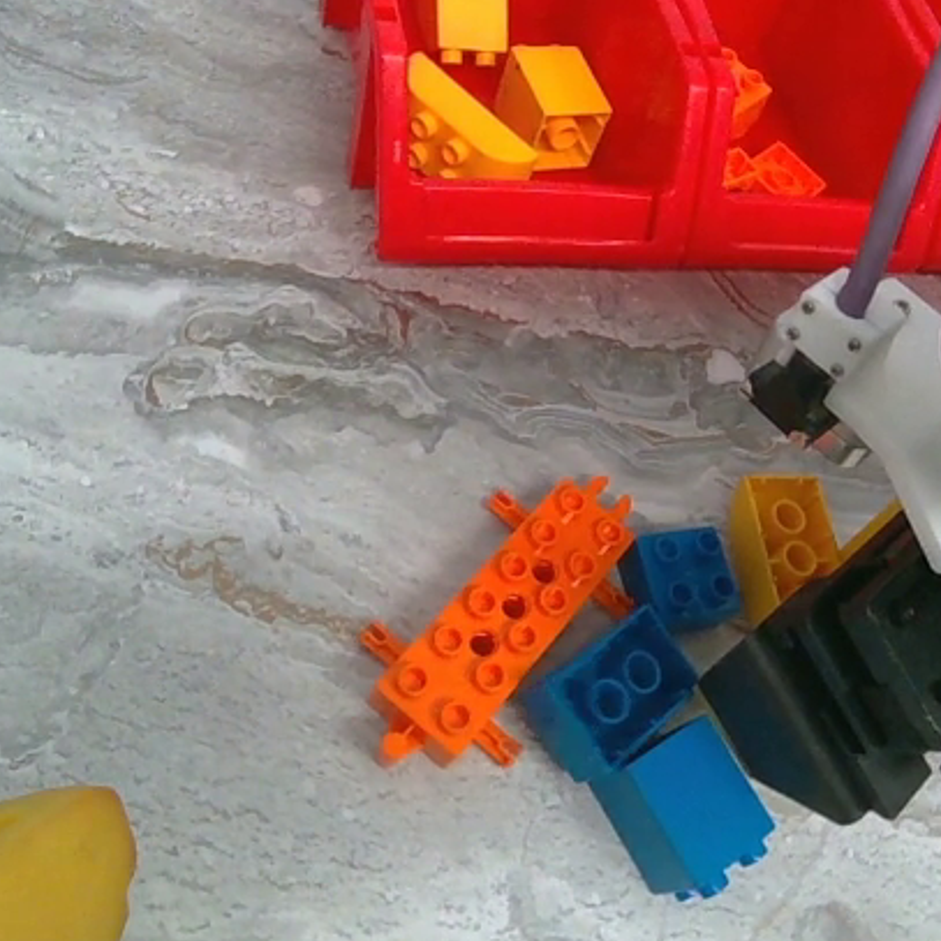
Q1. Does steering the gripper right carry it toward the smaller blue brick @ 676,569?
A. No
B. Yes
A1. B. Yes

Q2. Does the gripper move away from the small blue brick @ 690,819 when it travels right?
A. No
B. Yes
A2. A. No

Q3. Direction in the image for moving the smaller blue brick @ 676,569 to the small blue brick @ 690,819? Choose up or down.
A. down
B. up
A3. A. down

